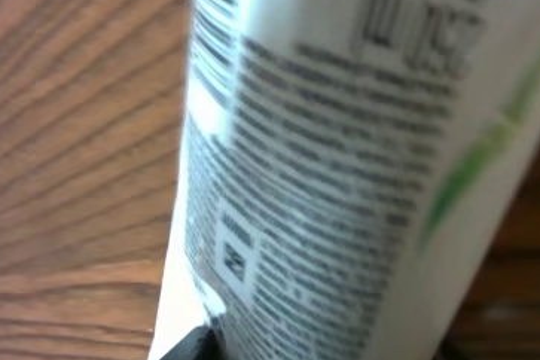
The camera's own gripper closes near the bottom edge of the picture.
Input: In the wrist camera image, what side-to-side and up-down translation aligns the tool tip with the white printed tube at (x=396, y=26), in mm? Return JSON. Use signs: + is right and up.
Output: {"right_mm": 9, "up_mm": 64}
